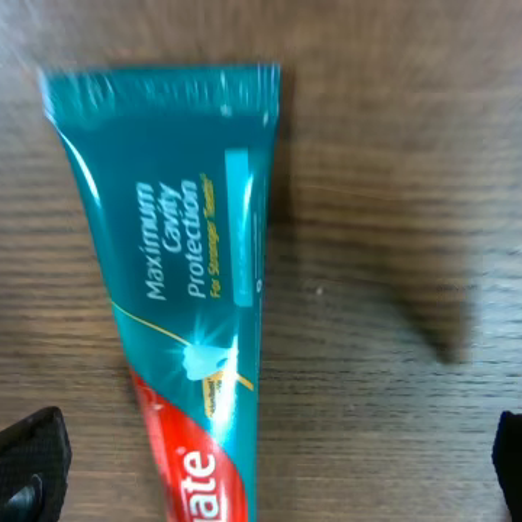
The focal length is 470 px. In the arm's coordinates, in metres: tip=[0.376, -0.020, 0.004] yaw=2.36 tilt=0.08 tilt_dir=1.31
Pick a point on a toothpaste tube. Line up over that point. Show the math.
Toothpaste tube: at (167, 128)
Where the gripper would land: (289, 375)
Gap right in the picture ≈ -0.020 m
Gap up in the picture ≈ 0.058 m
Picture right, in the arm's axes = (cos(yaw), sin(yaw)) = (cos(2.36), sin(2.36)) = (-0.710, 0.704)
Picture up, in the arm's axes = (-sin(yaw), cos(yaw)) = (-0.704, -0.710)
Move = gap right · picture right + gap up · picture up = -0.020 · (-0.710, 0.704) + 0.058 · (-0.704, -0.710) = (-0.027, -0.055) m
New position = tip + move = (0.376, -0.020) + (-0.027, -0.055) = (0.349, -0.075) m
Length of the move = √((-0.027)² + (-0.055)²) = 0.061 m
Lined up before the move (within 0.02 m)? 0.061 ≥ 0.02, so no
